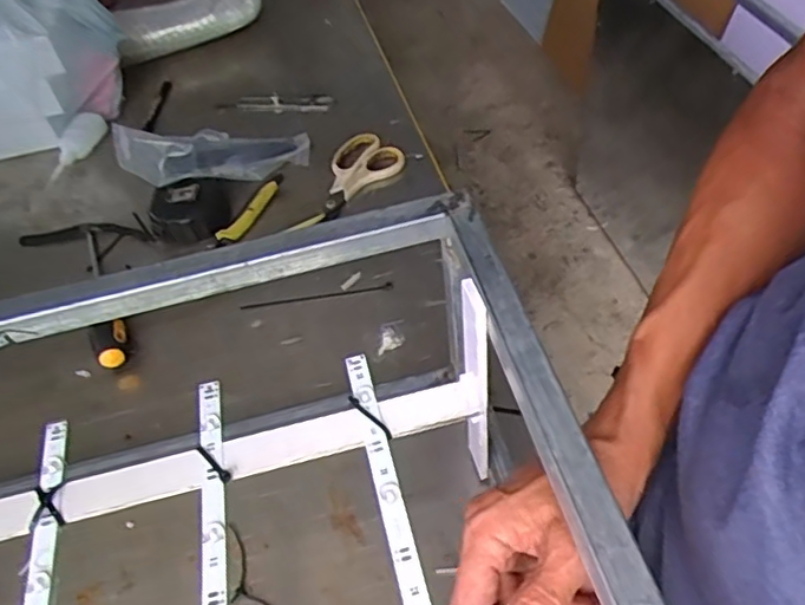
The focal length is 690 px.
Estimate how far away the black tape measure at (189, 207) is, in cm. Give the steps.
Edges: (148, 212), (231, 212)
True size ≈ 8.7 cm
Apparent size = 231 − 148 = 83 px
Distance = focal length × true size / apparent size = 690 × 8.7 / 83 = 72.3 cm
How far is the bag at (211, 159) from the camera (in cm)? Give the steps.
Edges: (115, 154), (308, 164)
True size ≈ 21.0 cm
Apparent size = √((308 − 115)² + (164 − 154)²) = 193 px
Distance = focal length × true size / apparent size = 690 × 21.0 / 193 = 75.1 cm
